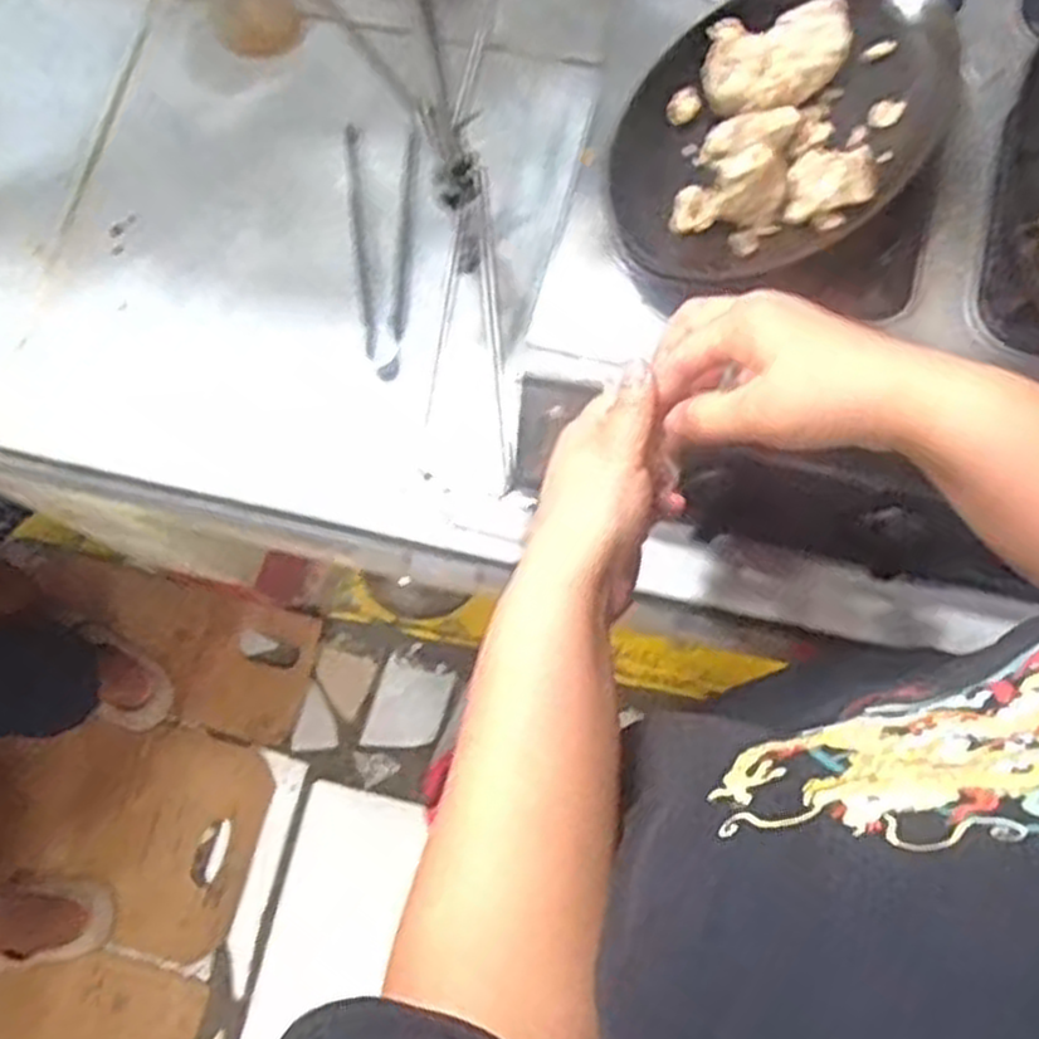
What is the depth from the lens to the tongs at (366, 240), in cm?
70.6
